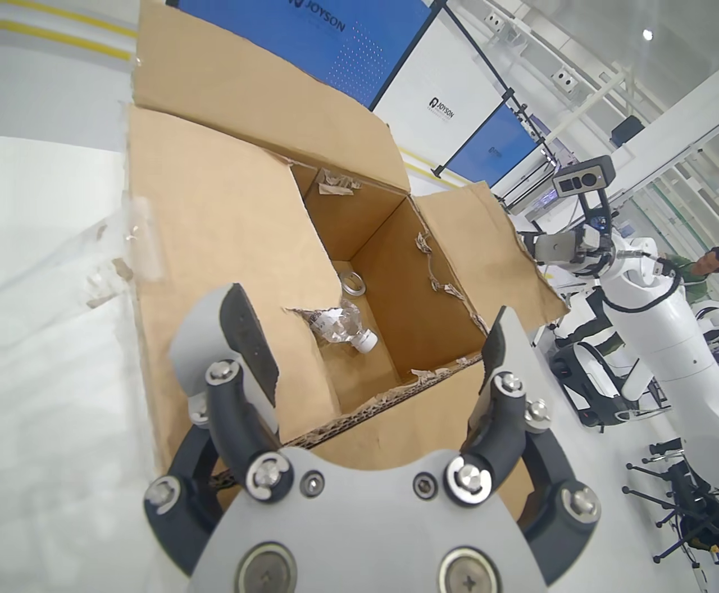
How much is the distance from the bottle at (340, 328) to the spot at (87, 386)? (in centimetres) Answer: About 24.0 centimetres.
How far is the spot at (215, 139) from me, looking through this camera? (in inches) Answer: About 7.7 inches.
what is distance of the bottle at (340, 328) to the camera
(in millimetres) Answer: About 340 millimetres.
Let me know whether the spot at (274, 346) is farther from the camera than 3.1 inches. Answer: Yes.
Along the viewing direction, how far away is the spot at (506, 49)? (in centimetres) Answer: About 461.2 centimetres.
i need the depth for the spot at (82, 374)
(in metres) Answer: About 0.203 metres.
